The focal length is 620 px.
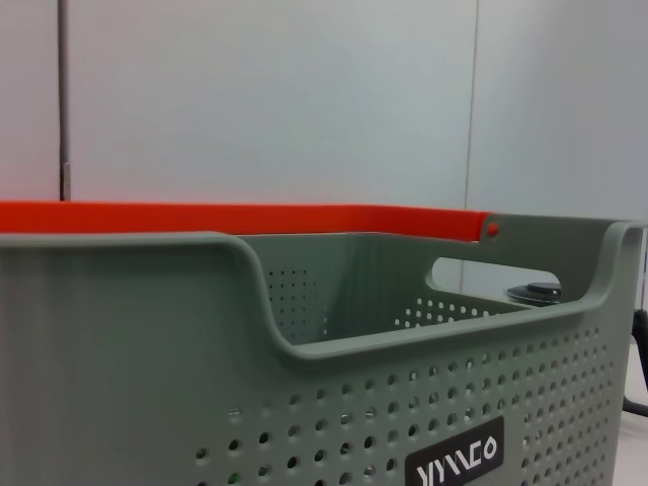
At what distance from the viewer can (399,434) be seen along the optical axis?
8.72 inches

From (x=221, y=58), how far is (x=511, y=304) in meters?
0.275

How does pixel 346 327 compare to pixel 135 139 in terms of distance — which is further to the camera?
pixel 346 327

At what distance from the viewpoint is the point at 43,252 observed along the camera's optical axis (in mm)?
148

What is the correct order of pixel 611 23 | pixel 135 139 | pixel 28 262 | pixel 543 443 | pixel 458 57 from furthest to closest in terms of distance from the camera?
pixel 611 23 → pixel 458 57 → pixel 135 139 → pixel 543 443 → pixel 28 262

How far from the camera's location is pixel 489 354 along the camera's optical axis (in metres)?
0.248

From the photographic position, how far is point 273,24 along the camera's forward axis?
0.481m

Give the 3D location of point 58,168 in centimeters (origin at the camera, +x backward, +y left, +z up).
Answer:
(-39.8, 16.6, 5.1)

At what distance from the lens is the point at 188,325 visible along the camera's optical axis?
17.1 cm

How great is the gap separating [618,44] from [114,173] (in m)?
0.669

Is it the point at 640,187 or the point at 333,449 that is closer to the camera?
the point at 333,449

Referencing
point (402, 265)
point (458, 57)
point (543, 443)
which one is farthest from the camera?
point (458, 57)

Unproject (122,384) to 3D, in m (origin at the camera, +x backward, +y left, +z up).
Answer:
(-0.163, 0.051, -0.036)

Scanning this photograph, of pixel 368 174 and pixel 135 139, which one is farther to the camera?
pixel 368 174

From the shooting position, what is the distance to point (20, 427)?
0.508 feet

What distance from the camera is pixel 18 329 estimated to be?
0.151 meters

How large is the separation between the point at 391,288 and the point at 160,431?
1.165 ft

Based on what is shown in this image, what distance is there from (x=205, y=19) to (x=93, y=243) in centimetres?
33.8

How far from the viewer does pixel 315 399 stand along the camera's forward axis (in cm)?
19.9

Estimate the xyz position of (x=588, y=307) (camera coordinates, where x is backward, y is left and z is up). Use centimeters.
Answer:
(-28.0, -12.2, -2.7)

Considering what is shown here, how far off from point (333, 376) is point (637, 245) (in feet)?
0.680

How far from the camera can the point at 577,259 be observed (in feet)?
1.274

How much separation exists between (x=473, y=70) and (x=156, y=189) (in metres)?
0.360
